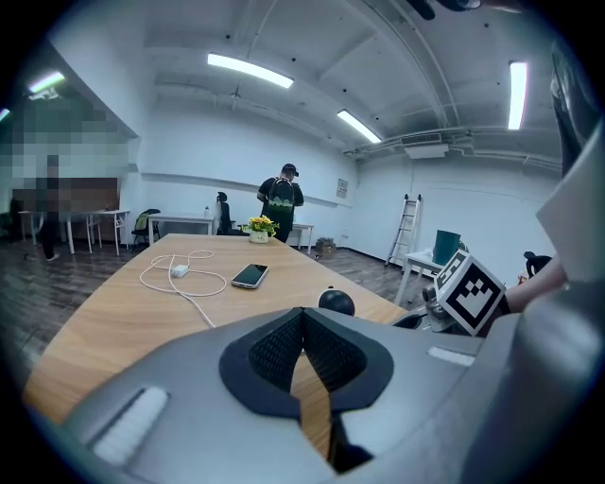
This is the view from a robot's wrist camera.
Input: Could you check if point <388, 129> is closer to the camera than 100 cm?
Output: no
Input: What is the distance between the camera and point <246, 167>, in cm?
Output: 272.9 cm
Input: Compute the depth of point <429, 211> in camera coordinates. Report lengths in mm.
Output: 2626 mm
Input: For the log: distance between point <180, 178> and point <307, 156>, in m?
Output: 2.942 m
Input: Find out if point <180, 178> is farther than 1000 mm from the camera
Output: yes
